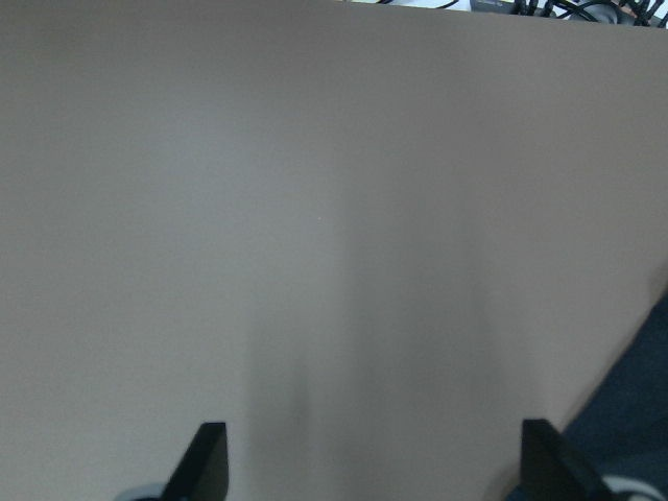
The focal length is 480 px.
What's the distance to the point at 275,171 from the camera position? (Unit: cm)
around 32.9 cm
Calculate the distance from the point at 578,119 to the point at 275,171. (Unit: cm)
around 24.2 cm
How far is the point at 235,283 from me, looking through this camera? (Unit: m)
around 0.294 m
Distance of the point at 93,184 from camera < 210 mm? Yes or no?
no
